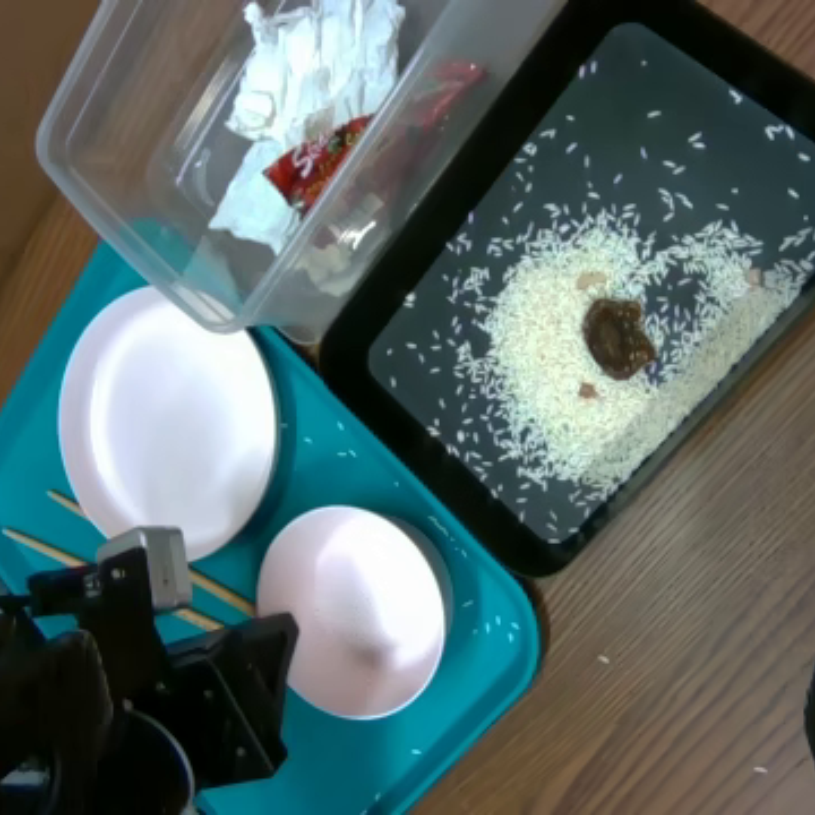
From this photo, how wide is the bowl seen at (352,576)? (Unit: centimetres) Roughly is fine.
Approximately 12 cm.
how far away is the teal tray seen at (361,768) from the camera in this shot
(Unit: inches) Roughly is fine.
Approximately 18 in.
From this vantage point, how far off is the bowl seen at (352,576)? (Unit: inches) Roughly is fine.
Approximately 18 in.
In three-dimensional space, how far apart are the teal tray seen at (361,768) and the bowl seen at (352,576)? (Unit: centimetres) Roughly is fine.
Approximately 13 cm.
